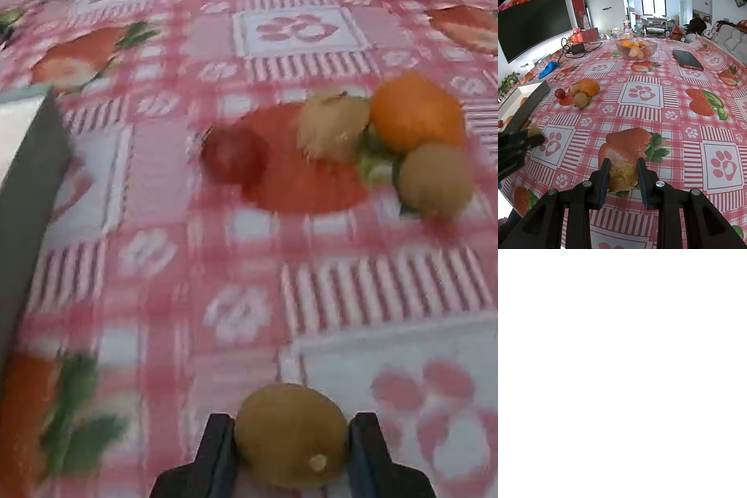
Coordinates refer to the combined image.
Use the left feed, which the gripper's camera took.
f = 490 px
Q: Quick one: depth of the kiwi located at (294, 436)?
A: Roughly 4.0 inches
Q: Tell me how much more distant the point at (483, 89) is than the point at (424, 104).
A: Roughly 2.2 inches
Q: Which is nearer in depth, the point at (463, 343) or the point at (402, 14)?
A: The point at (463, 343)
